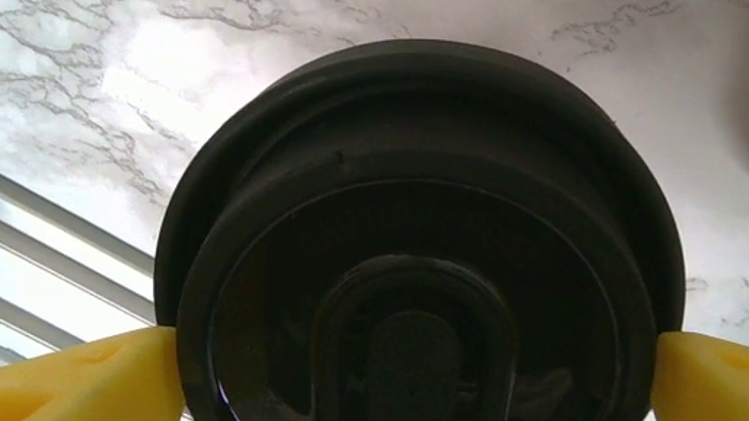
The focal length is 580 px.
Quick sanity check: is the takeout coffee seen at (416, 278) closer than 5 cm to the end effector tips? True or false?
True.
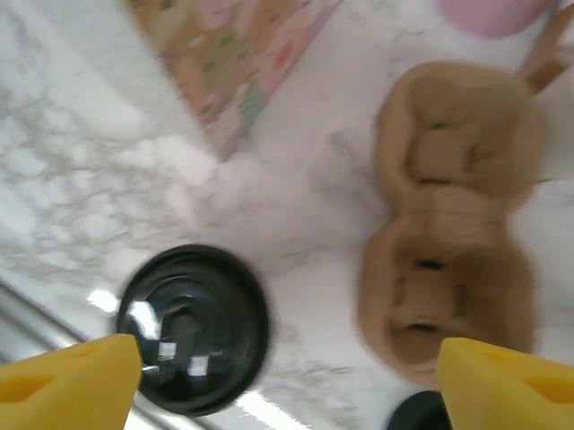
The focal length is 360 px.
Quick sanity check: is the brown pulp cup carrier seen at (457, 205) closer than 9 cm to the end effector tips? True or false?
False.
